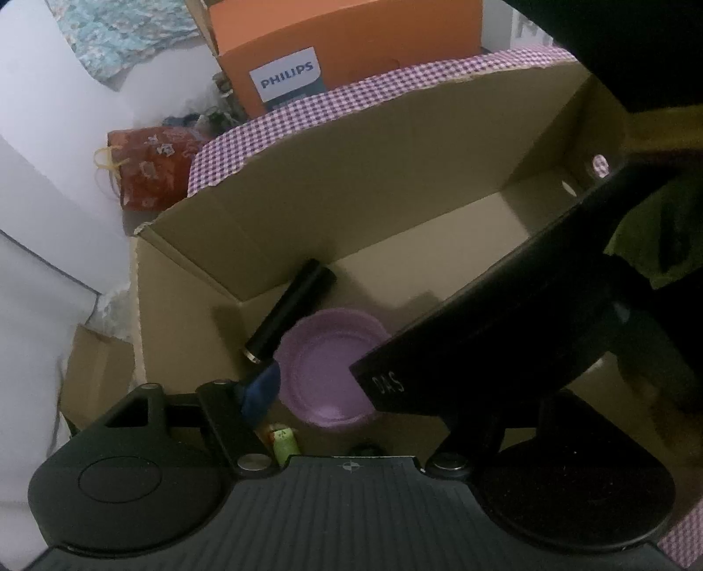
### Is it the case that point (375, 524) lies farther from the camera than point (585, 94)?
A: Yes
B: No
B

### Which lies at a shorter distance from the camera: point (423, 263) or point (129, 62)?
A: point (129, 62)
B: point (423, 263)
B

### How much distance separates the camera from point (519, 130)?
A: 0.057 metres
B: 0.033 metres
C: 0.101 metres
D: 0.177 metres
D

